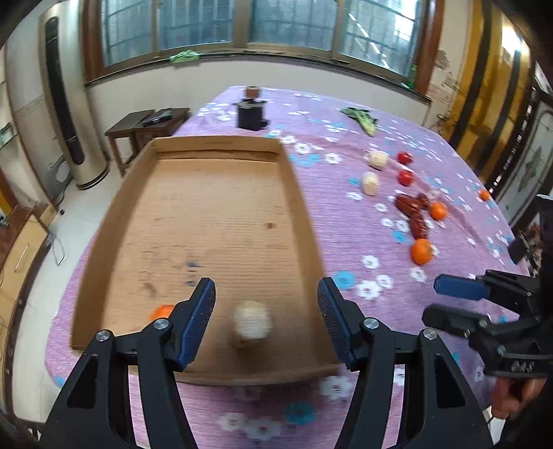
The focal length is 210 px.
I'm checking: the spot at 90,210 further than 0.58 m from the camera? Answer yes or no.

yes

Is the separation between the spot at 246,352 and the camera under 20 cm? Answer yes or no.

yes

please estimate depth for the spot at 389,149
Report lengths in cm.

~42.6 cm

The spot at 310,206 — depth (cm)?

~27.1 cm

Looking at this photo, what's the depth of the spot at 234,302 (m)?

~0.175 m

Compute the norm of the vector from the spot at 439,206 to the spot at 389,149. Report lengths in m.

~0.220 m

